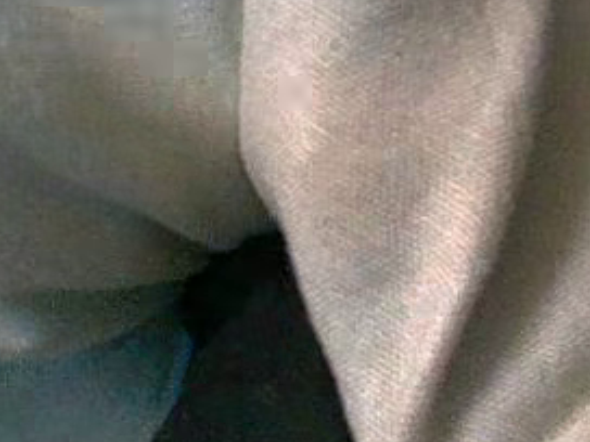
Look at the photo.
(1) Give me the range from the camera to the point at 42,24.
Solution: 2.4 inches
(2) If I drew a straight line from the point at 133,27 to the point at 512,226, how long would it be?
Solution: 1.2 inches
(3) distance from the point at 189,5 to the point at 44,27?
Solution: 0.4 inches
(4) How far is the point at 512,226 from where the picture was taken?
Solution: 2.3 inches
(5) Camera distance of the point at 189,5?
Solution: 2.5 inches
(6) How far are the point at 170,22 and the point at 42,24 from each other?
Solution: 0.3 inches
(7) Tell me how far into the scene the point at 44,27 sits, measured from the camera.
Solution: 2.4 inches
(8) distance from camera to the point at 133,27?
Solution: 2.5 inches
